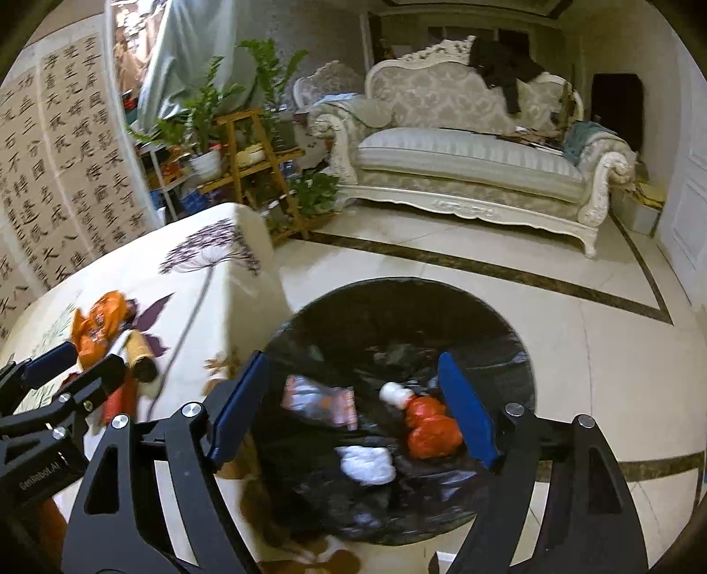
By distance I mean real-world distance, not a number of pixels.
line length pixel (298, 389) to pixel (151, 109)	143.3 cm.
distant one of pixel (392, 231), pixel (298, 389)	Pixel (392, 231).
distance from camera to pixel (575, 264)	110.3 cm.
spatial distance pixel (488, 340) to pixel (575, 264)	133.4 cm.
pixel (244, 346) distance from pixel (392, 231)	133.4 cm.
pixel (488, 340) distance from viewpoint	27.5 cm.
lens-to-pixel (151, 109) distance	82.2 cm.
